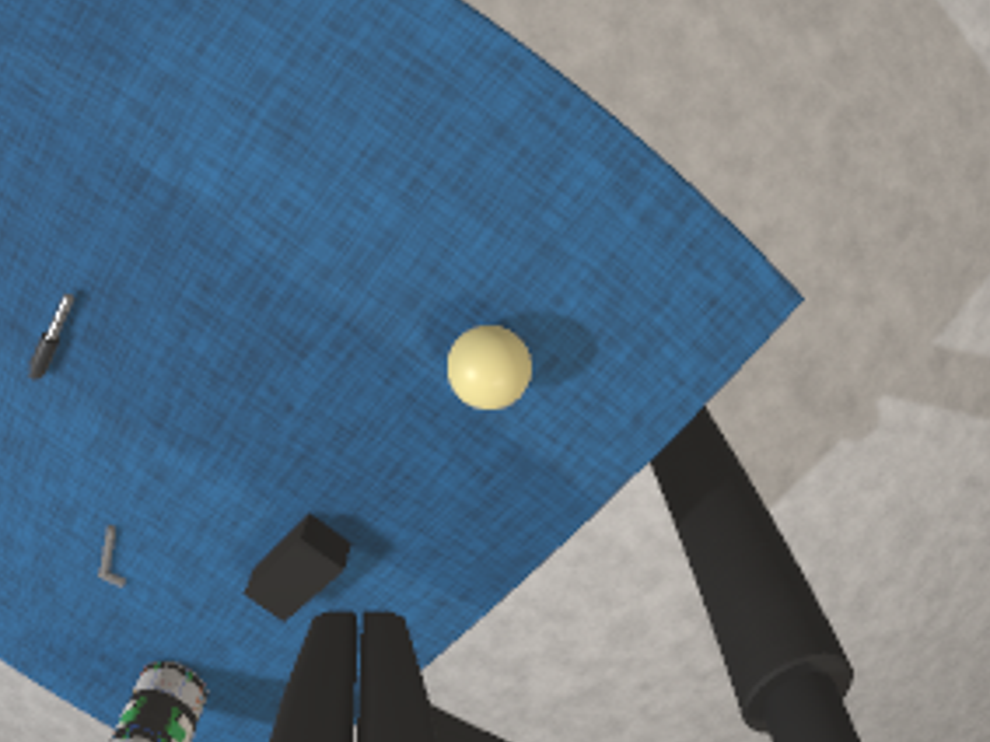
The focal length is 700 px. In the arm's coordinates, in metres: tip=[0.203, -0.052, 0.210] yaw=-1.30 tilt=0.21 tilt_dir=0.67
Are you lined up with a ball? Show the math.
Ball: pixel (488, 365)
Where the gripper would land: (430, 274)
Gap right in the picture ≈ 0.028 m
Gap up in the picture ≈ -0.031 m
Picture right, in the arm's axes = (cos(yaw), sin(yaw)) = (cos(-1.30), sin(-1.30)) = (0.267, -0.964)
Picture up, in the arm's axes = (-sin(yaw), cos(yaw)) = (0.964, 0.267)
Move = gap right * picture right + gap up * picture up = 0.028 * (0.267, -0.964) + (-0.031) * (0.964, 0.267) = (-0.022, -0.035) m
Target = tip + move = (0.203, -0.052) + (-0.022, -0.035) = (0.181, -0.087) m
Distance to move = sqrt((-0.022)^2 + (-0.035)^2) = 0.041 m
Lined up (within 0.02 m)? 0.041 >= 0.02, so no
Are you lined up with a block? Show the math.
Block: pixel (299, 568)
Where the gripper would land: (430, 274)
Gap right in the picture ≈ -0.073 m
Gap up in the picture ≈ -0.162 m
Picture right, in the arm's axes = (cos(yaw), sin(yaw)) = (cos(-1.30), sin(-1.30)) = (0.267, -0.964)
Picture up, in the arm's axes = (-sin(yaw), cos(yaw)) = (0.964, 0.267)
Move = gap right * picture right + gap up * picture up = -0.073 * (0.267, -0.964) + (-0.162) * (0.964, 0.267) = (-0.176, 0.027) m
Target = tip + move = (0.203, -0.052) + (-0.176, 0.027) = (0.027, -0.025) m
Distance to move = sqrt((-0.176)^2 + 0.027^2) = 0.178 m
Lined up (within 0.02 m)? 0.178 >= 0.02, so no
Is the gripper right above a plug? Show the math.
Plug: pixel (50, 341)
Where the gripper would land: (430, 274)
Gap right in the picture ≈ -0.209 m
Gap up in the picture ≈ -0.029 m
Picture right, in the arm's axes = (cos(yaw), sin(yaw)) = (cos(-1.30), sin(-1.30)) = (0.267, -0.964)
Picture up, in the arm's axes = (-sin(yaw), cos(yaw)) = (0.964, 0.267)
Move = gap right * picture right + gap up * picture up = -0.209 * (0.267, -0.964) + (-0.029) * (0.964, 0.267) = (-0.084, 0.194) m
Target = tip + move = (0.203, -0.052) + (-0.084, 0.194) = (0.119, 0.142) m
Distance to move = sqrt((-0.084)^2 + 0.194^2) = 0.211 m
Lined up (within 0.02 m)? 0.211 >= 0.02, so no
